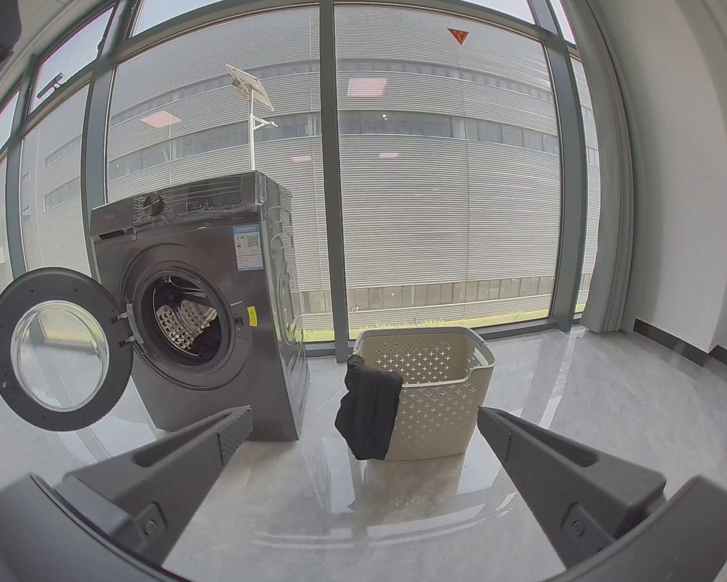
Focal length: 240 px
what depth is the spot at column 438, row 216 at
A. 121 centimeters
B. 253 centimeters
A
Where along the depth axis is the spot at column 353, row 216, counting from the camera?
A. 117 centimeters
B. 77 centimeters
A
Compute the depth of the spot at column 156, row 221 in camera coordinates.
A. 49 centimeters
B. 82 centimeters
A
How far does the spot at column 237, row 244 sit from the spot at column 156, row 221?
A. 52 centimeters
B. 76 centimeters
C. 35 centimeters
D. 24 centimeters
D
Which one's nearer, the spot at column 237, row 244 or the spot at column 552, row 310?
A. the spot at column 552, row 310
B. the spot at column 237, row 244
B
Checking: how far is the spot at column 417, row 125 from my camera right now?
A. 108 centimeters
B. 51 centimeters
A
